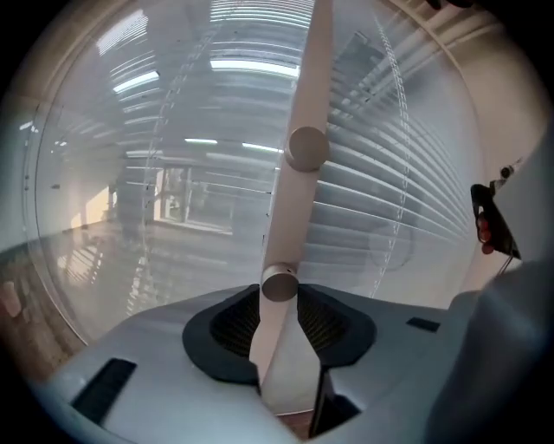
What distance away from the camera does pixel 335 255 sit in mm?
136

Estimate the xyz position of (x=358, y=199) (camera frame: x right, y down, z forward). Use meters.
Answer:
(0.089, -0.025, 0.130)

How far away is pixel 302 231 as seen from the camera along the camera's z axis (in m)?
0.105

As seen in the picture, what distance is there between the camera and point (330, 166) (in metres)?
0.121

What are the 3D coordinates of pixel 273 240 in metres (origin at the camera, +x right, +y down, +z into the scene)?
(-0.004, 0.015, 0.104)

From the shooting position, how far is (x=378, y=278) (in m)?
0.151

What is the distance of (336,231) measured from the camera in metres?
0.132

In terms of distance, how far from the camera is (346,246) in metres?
0.136

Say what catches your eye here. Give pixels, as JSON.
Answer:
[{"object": "tilt wand", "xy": [299, 174]}]

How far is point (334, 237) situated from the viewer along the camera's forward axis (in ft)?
0.434

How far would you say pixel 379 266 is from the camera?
0.483ft
